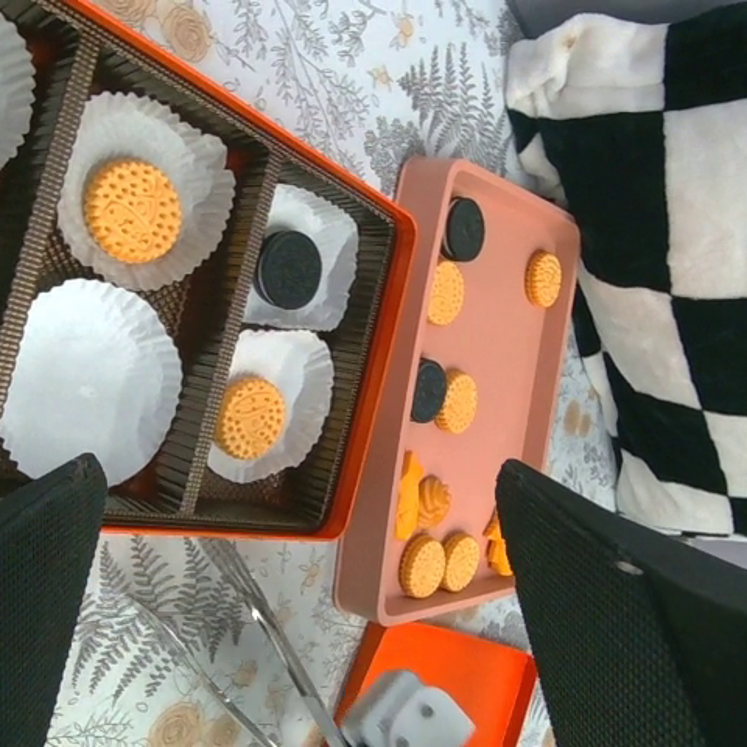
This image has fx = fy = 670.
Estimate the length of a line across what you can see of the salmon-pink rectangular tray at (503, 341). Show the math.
Physical size ≈ 33.7 cm
Edges: (424, 616), (496, 175)
Size in the image = √((496 − 424)² + (616 − 175)²) = 447 px
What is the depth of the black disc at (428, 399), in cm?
47.7
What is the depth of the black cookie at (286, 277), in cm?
38.7
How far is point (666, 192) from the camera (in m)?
0.506
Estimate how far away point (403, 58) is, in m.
0.460
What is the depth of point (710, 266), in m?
0.515
